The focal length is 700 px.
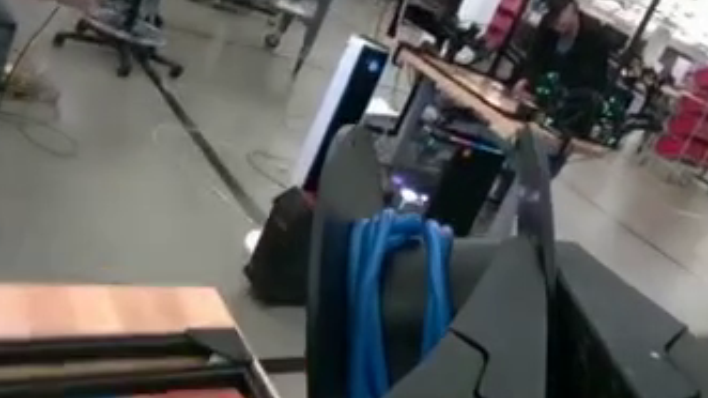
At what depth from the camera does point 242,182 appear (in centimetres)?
322.4

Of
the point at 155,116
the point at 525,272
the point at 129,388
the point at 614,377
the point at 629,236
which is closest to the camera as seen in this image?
the point at 614,377

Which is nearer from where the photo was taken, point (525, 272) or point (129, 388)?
point (525, 272)

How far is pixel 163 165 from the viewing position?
3.098m

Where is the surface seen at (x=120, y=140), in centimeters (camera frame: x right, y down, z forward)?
(-97.8, -26.0, 315.5)

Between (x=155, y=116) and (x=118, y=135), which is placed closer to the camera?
(x=118, y=135)

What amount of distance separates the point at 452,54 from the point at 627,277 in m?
1.697

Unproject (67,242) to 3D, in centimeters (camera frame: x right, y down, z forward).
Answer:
(-88.6, 13.2, 237.2)

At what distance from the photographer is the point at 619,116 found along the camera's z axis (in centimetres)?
356.2

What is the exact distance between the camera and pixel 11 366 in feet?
2.336

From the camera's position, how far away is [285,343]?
2.309 metres

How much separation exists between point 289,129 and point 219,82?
587mm

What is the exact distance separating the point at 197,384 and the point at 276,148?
2996 mm

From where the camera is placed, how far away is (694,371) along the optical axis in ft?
0.198

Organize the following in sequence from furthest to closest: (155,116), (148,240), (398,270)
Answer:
1. (155,116)
2. (148,240)
3. (398,270)

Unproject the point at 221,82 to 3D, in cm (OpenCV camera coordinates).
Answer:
(-77.7, -71.2, 432.2)

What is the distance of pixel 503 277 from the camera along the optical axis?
85 millimetres

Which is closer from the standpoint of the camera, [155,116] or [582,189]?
[155,116]

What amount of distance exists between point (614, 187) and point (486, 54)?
2350 millimetres

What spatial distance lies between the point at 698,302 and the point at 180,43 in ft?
12.128

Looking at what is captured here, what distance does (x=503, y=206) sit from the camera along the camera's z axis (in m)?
3.620

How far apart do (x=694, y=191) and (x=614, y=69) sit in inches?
108.37

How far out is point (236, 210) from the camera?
2992 millimetres
